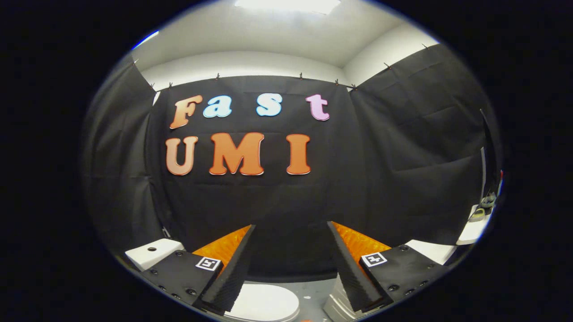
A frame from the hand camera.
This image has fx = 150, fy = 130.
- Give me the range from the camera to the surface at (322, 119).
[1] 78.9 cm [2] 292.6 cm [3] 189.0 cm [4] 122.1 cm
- 4
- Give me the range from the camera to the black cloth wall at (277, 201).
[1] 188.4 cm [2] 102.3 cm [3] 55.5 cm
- 2
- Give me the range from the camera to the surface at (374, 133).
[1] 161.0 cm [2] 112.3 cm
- 2
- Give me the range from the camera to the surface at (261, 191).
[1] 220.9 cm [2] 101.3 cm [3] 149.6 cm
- 2
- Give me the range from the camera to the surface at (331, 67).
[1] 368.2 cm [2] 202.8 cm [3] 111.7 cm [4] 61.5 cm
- 2
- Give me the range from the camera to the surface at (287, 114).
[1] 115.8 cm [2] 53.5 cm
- 1
